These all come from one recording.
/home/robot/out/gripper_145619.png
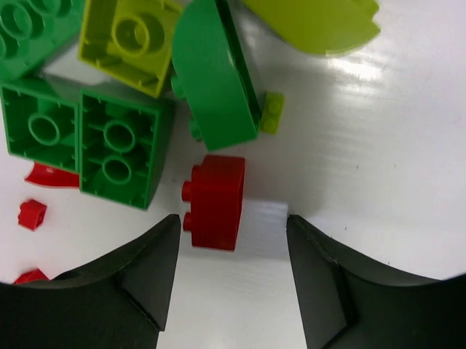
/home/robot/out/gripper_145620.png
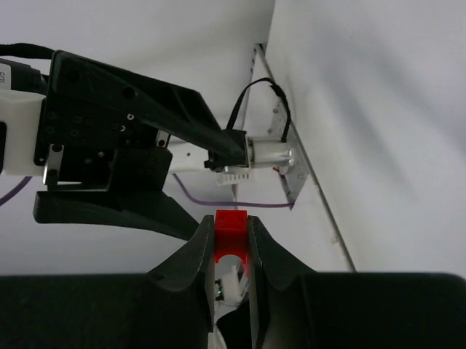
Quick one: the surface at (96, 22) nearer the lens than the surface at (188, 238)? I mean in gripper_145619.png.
yes
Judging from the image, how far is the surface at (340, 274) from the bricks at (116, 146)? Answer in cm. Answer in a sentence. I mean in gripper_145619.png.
I'd say 9.6 cm.
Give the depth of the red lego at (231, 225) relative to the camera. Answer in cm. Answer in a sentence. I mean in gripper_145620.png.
It's 12.8 cm away.
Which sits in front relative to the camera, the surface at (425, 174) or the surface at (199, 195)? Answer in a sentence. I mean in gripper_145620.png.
Pretty sure it's the surface at (425, 174).
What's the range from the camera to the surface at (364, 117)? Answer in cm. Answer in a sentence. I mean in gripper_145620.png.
It's roughly 34.6 cm from the lens.
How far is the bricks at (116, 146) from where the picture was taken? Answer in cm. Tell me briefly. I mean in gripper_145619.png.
Roughly 11.7 cm.
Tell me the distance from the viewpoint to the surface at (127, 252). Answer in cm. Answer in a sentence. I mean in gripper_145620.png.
Its depth is about 141.4 cm.
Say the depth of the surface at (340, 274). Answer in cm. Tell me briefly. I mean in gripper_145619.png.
Depth: 7.5 cm.
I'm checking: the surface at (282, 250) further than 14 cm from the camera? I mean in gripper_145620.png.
no
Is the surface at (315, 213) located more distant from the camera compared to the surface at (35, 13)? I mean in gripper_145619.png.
yes
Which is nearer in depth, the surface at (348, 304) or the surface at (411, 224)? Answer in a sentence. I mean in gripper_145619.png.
The nearer one is the surface at (348, 304).
